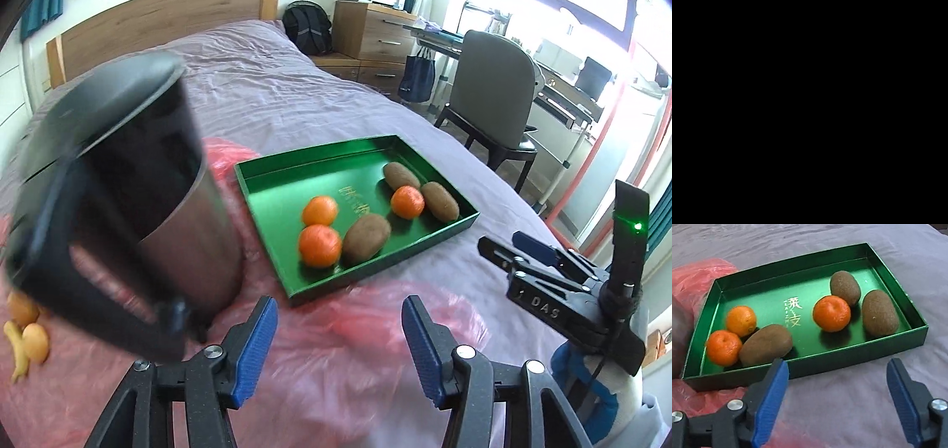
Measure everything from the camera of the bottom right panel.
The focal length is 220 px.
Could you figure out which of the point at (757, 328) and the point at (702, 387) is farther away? point at (757, 328)
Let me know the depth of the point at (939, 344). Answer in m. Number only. 0.213
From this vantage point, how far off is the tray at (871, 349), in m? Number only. 0.217
